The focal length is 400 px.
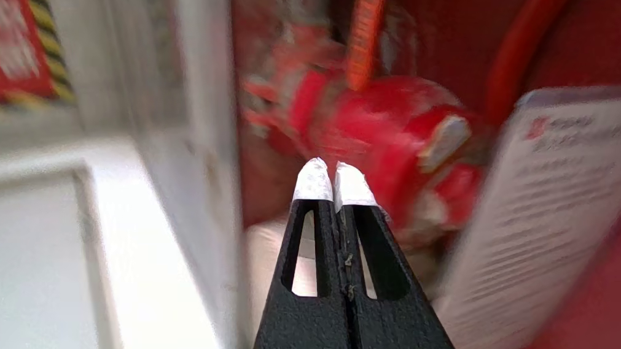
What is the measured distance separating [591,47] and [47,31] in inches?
71.12

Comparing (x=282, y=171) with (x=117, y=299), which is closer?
(x=282, y=171)

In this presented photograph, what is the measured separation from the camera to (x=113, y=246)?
0.878 metres

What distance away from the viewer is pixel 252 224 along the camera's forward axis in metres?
0.455

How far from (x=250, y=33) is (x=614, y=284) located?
31.7 centimetres

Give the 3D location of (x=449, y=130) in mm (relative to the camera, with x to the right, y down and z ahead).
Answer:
(77, -24, 227)

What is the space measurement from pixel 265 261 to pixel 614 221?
0.308 m

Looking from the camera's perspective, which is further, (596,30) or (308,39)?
(308,39)

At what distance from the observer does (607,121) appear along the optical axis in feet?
0.580

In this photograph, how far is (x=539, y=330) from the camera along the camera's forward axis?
0.939 feet

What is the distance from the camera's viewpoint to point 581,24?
0.221 metres

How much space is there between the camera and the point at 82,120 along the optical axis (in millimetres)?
1726

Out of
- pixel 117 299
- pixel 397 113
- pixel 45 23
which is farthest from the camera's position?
pixel 45 23

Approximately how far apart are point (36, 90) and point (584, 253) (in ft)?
6.296

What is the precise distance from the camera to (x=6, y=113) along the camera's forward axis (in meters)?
1.615

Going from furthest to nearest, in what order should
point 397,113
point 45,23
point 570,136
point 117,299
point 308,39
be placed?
point 45,23, point 117,299, point 308,39, point 397,113, point 570,136

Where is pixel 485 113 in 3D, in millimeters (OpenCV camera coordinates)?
(117, -41, 274)

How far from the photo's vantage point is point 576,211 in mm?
207

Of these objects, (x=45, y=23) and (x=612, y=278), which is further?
(x=45, y=23)

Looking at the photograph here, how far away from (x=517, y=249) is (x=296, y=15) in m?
0.244

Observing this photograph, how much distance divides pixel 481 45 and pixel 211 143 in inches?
9.42

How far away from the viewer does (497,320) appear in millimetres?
242

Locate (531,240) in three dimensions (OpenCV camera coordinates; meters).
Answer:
(0.112, 0.034, 0.205)
